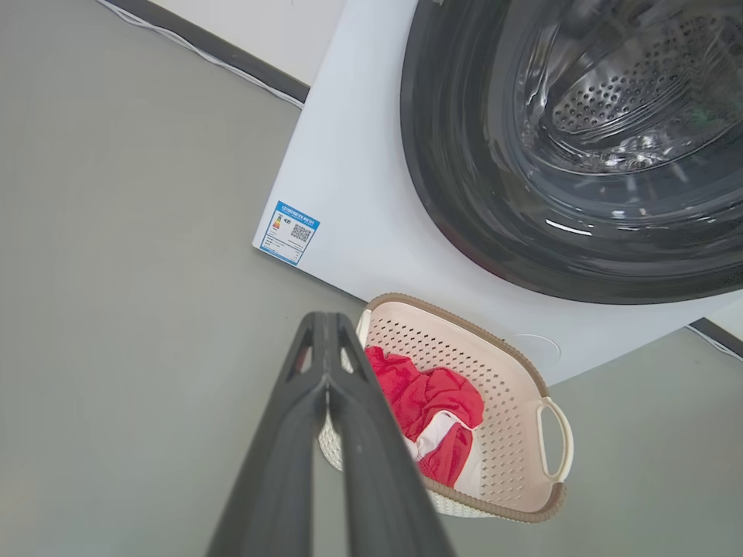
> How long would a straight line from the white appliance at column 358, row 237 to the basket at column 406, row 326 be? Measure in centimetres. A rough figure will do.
15
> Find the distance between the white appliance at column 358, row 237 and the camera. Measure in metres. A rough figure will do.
0.55
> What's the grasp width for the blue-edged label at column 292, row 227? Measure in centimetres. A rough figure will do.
7
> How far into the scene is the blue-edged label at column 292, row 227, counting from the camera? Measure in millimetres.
566
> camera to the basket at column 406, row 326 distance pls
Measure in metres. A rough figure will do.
0.55
